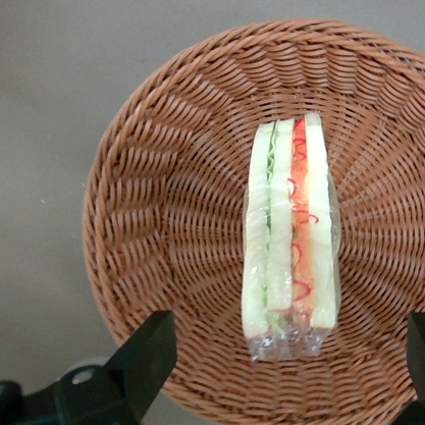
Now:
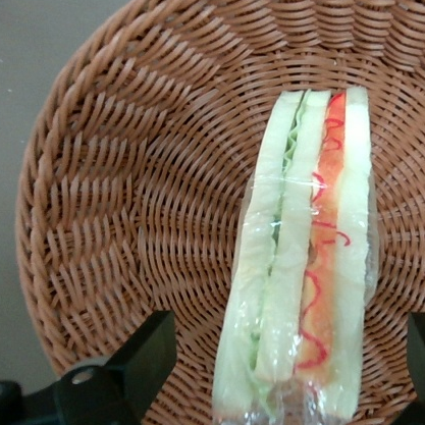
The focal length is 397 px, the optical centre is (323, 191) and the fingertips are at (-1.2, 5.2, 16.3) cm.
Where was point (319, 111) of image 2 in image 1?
[287, 134]
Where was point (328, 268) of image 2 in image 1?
[306, 238]
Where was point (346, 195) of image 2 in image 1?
[312, 189]
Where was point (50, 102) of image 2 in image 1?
[97, 160]
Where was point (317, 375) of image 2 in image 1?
[307, 303]
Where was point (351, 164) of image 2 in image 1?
[313, 168]
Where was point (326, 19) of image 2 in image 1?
[281, 69]
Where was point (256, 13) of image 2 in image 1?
[231, 73]
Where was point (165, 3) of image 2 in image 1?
[168, 79]
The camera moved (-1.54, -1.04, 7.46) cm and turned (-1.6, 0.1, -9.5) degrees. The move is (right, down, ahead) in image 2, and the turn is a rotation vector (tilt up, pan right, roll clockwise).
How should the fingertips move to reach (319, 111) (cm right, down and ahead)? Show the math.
Match in image 1: (287, 134)
Lens distortion: small
Corrected for the turn = (287, 134) rotated by (1.6, -0.1, 9.5) degrees = (297, 117)
Shift in x = 297 - 319 = -22 px
Pixels from centre = 297 - 323 = -26 px
Depth = (focal length * move right - pixels from centre * move ahead) / shift = (397 * (-1.54) - (-26) * 7.46) / (-22) = (-611.38 - (-193.96)) / (-22) = -417.42 / (-22) = 19.0 cm
Right of the camera = (x - centre x) * depth / focal length = (319 - 323) * 19.0 / 397 = -0.2 cm
Down from the camera = (y - centre y) * depth / focal length = (111 - 191) * 19.0 / 397 = -3.8 cm
From the fingertips = (right, down, depth) - fingertips = (-0.2, -3.8, 19.0) - (-1.2, 5.2, 16.3) = (1.0, -9.0, 2.7) cm
Between the fingers? no
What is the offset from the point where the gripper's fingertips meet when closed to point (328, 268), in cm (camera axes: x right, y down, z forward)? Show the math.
Match in image 1: (306, 238)
Lens distortion: small
Corrected for the turn = (306, 238) rotated by (1.6, -0.1, 9.5) degrees = (299, 223)
Shift in y = 223 - 268 = -45 px
Pixels from centre = 223 - 191 = 32 px
Depth = (focal length * move down - pixels from centre * move ahead) / shift = (397 * (-1.04) - 32 * 7.46) / (-45) = (-412.88 - 238.72) / (-45) = -651.6 / (-45) = 14.5 cm
Right of the camera = (x - centre x) * depth / focal length = (328 - 323) * 14.5 / 397 = 0.2 cm
Down from the camera = (y - centre y) * depth / focal length = (268 - 191) * 14.5 / 397 = 2.8 cm
From the fingertips = (right, down, depth) - fingertips = (0.2, 2.8, 14.5) - (-1.2, 5.2, 16.3) = (1.4, -2.4, -1.8) cm
Between the fingers? no
